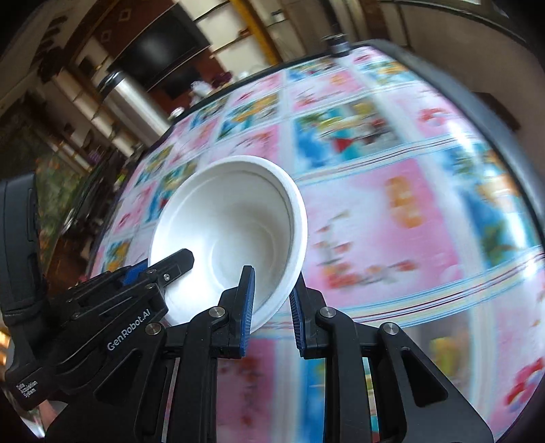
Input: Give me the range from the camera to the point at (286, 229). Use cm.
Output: 14.3 cm
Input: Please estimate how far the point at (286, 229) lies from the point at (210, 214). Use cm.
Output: 7.3 cm
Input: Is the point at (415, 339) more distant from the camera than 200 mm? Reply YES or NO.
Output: NO
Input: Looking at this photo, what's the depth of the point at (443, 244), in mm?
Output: 119 mm
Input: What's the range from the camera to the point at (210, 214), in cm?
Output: 17.8 cm
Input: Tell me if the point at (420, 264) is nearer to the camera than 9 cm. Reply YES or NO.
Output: NO
